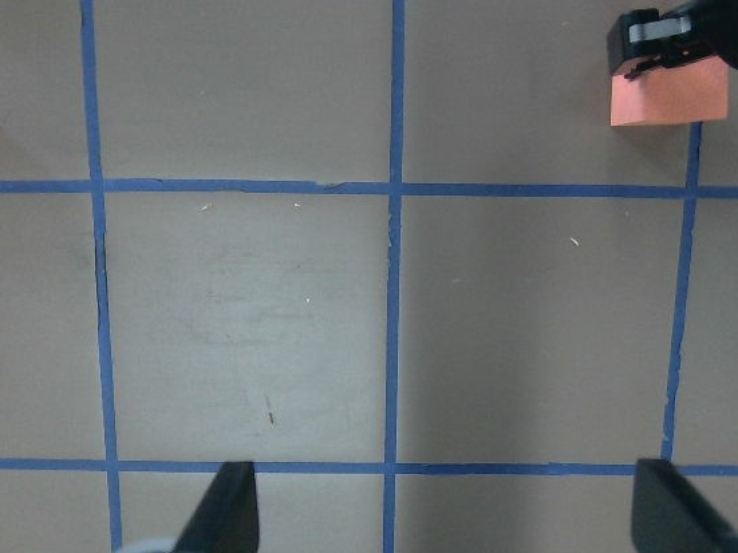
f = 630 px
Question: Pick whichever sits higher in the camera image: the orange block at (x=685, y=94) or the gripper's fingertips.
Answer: the orange block at (x=685, y=94)

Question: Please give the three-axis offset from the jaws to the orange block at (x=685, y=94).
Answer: 18.0 centimetres to the right, then 13.5 centimetres up, then 31.4 centimetres forward

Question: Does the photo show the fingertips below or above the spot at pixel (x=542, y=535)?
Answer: above

